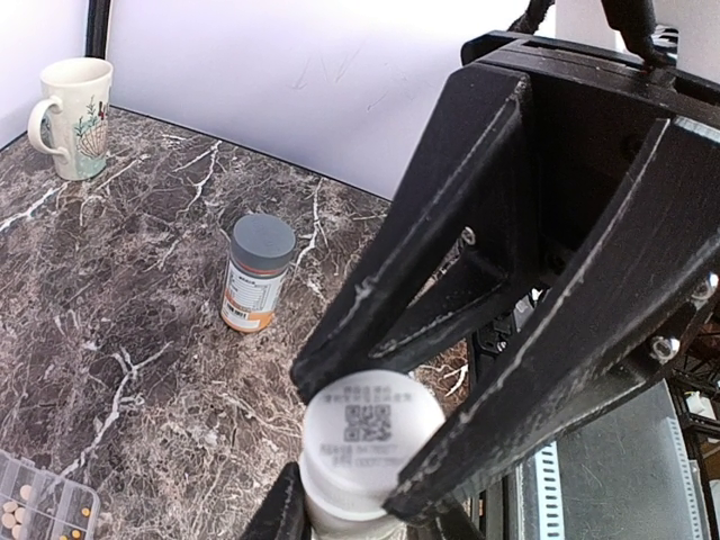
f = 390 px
Q: If the arm picks up objects in order from the left of the image to the right, which does it grab first, the mug or the cap at (263, 241)?
A: the mug
Q: Towing the white bottle at (368, 421) and the mug away from the lens together, is the white bottle at (368, 421) the trailing one?
A: yes
Q: A laser rangefinder at the camera fires one pulse that strikes both the white bottle at (368, 421) and the mug. Does the reflection off the white bottle at (368, 421) come back later?
A: no
Q: If a detector's box slid from the white bottle at (368, 421) onto the mug by mistake, did it slide right or left?
A: left
Q: In OpenGL-style texture coordinates with v = 0 at the bottom of the image, which has the greater v, the mug or the white bottle at (368, 421)?
A: the mug
